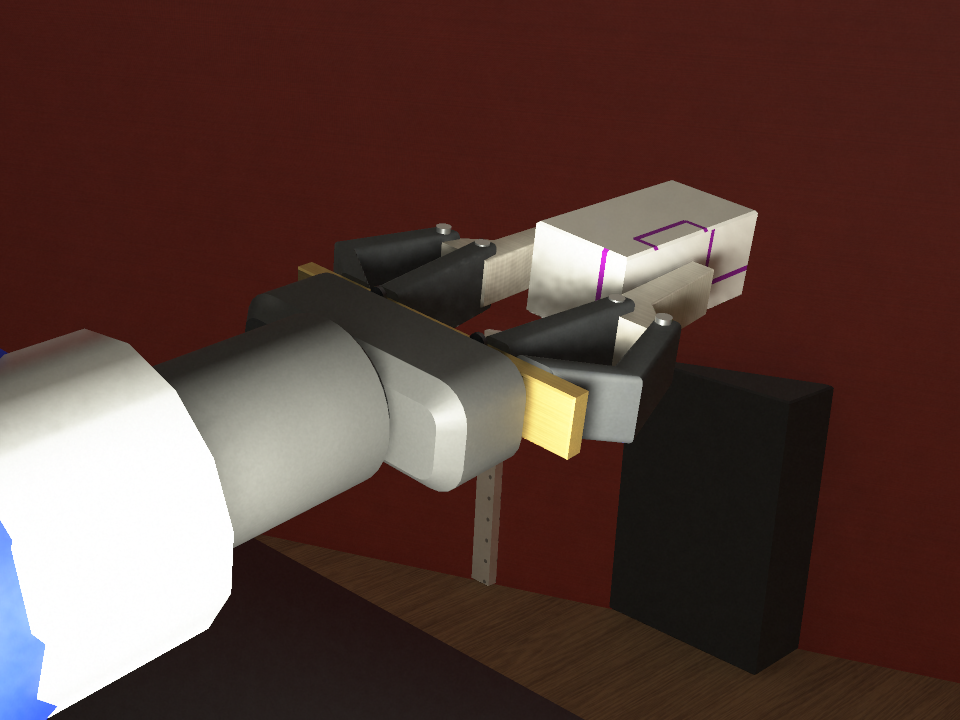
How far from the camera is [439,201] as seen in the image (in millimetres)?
2732

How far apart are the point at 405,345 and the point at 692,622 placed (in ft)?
8.174

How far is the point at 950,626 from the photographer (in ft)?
8.472

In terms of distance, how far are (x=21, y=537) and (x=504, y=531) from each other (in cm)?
269.9

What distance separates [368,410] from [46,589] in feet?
0.287

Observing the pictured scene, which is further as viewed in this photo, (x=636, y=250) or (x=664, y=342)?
(x=636, y=250)

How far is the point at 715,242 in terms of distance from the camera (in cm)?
38.6

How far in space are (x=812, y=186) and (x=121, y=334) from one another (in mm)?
1674

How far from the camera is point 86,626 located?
8.67 inches

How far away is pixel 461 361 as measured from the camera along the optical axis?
0.291 metres

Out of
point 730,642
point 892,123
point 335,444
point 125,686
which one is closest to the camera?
point 335,444

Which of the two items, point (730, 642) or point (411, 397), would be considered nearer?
point (411, 397)

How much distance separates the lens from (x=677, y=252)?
37.2 centimetres

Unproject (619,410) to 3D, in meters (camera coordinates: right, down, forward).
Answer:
(0.034, 0.012, 0.307)

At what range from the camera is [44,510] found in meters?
0.214

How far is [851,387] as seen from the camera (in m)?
2.528

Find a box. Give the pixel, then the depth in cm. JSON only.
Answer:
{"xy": [638, 246], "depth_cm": 36.3}

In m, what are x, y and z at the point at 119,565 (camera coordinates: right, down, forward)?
(-0.063, 0.036, 0.223)
